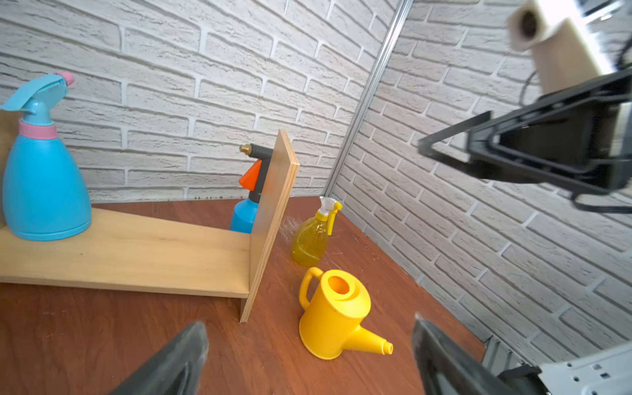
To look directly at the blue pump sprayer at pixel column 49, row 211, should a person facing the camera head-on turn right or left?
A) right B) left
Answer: A)
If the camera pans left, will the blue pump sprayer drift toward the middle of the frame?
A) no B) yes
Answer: B)
